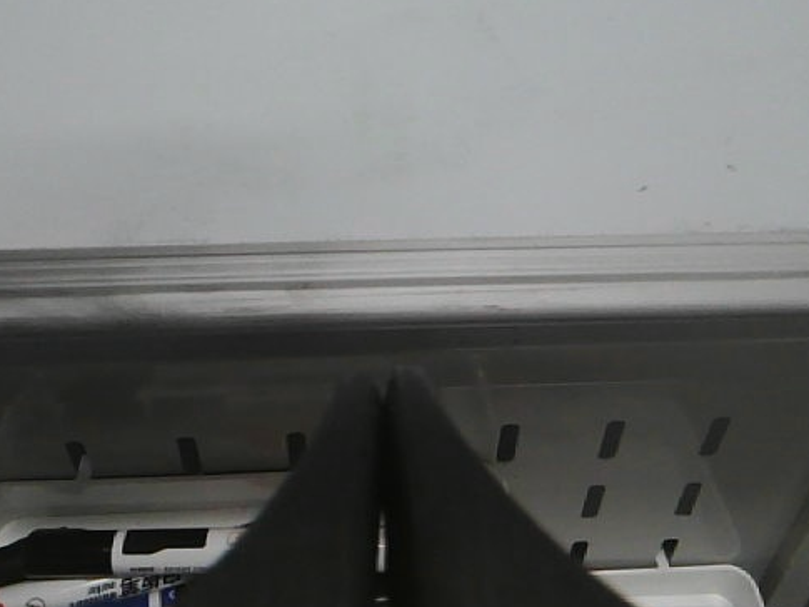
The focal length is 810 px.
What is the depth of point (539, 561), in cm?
6.9
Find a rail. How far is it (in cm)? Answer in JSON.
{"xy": [381, 277], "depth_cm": 19.6}
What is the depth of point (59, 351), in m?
0.197
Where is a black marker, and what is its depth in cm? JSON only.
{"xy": [112, 552], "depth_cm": 29.2}
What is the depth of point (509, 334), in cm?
20.1
